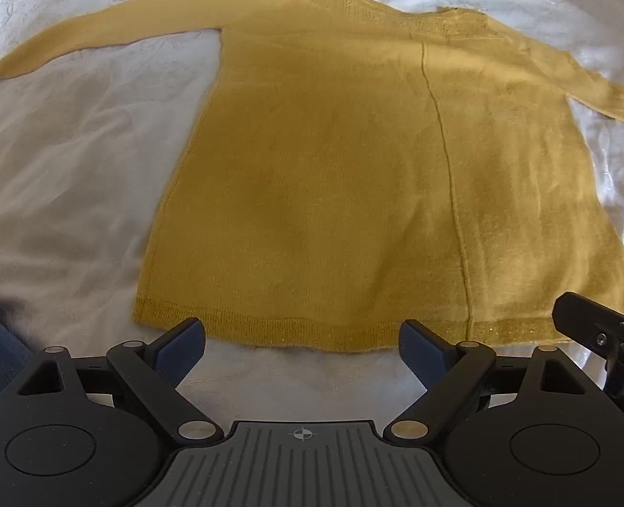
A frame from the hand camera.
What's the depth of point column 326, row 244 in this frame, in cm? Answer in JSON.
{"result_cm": 23.1}
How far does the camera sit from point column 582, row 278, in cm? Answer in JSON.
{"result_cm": 23.5}
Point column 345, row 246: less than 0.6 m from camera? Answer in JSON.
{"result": true}
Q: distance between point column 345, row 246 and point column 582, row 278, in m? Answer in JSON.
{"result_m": 0.204}
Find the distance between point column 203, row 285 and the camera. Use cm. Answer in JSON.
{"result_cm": 21.2}
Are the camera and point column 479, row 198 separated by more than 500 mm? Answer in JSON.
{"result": false}
